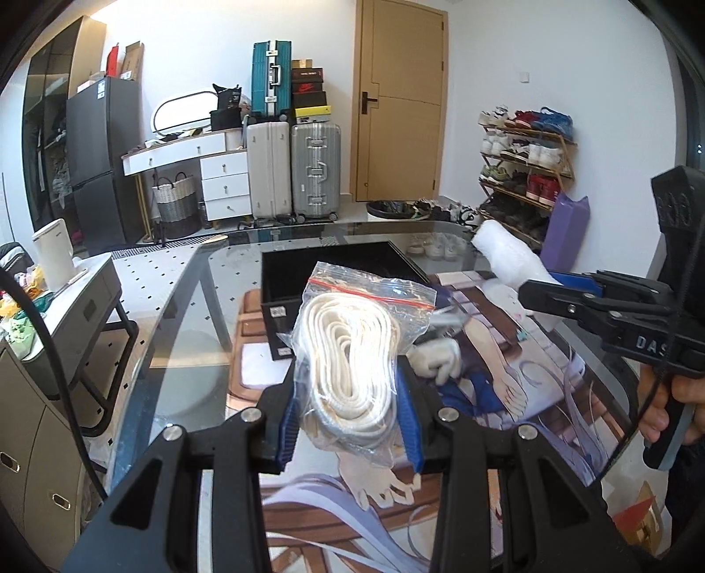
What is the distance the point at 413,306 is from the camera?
5.65 inches

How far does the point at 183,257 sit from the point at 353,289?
165.7 centimetres

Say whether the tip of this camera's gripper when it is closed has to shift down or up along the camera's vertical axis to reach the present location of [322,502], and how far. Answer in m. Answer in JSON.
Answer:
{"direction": "down", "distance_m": 0.113}

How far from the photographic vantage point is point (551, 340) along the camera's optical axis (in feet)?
1.000

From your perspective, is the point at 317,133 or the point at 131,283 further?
the point at 317,133

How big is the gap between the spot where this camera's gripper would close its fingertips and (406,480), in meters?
0.120

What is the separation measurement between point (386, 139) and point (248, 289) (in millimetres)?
2225

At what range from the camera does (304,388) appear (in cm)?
9.6

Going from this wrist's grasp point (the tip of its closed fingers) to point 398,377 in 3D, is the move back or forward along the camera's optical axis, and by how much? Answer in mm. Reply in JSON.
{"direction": "back", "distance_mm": 33}

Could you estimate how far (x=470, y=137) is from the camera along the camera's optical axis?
72.69 inches

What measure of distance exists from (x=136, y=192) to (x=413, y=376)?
2.344 metres

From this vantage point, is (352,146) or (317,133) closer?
(317,133)

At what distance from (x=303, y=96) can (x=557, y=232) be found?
1787 millimetres

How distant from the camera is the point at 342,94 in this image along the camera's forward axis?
70.62 inches

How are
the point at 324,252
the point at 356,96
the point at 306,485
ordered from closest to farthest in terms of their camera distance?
the point at 306,485
the point at 324,252
the point at 356,96

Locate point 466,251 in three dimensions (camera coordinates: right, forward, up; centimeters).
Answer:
(25.2, 54.9, 9.0)

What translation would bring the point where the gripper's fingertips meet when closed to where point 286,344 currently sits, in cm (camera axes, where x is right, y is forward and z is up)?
(-6.4, 13.0, -1.7)

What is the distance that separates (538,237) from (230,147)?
199.8 cm

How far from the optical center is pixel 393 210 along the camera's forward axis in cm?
141.0

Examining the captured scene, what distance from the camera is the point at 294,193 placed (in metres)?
1.782

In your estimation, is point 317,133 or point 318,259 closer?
point 318,259

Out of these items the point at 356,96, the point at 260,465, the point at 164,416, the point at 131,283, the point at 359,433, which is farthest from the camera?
the point at 356,96

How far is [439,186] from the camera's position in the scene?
245.9cm

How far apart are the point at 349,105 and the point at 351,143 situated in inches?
13.80

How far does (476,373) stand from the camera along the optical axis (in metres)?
0.266

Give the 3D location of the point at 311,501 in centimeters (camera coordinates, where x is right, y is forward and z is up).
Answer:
(-2.8, 14.9, -14.8)

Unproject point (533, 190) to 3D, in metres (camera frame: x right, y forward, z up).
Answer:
(1.038, 1.197, 0.582)
